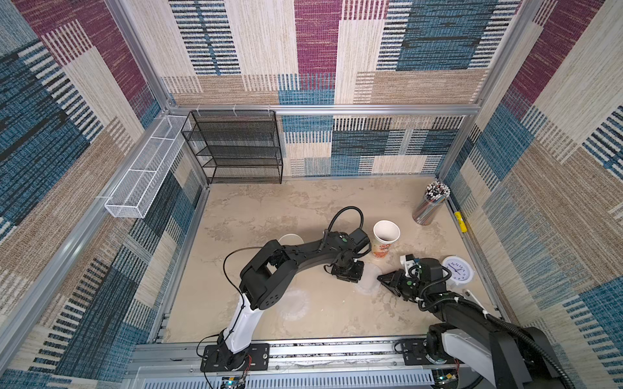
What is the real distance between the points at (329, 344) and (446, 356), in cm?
33.8
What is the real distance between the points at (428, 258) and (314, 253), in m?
0.386
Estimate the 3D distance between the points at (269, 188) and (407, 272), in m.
0.711
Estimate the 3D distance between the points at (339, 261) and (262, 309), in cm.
24.2
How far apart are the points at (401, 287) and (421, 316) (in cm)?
14.1
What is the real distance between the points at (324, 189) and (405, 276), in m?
0.553
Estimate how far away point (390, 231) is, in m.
0.851
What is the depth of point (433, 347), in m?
0.678
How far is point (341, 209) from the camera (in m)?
0.840
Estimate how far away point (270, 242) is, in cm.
55.0
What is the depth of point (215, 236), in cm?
102.9
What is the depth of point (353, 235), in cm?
76.1
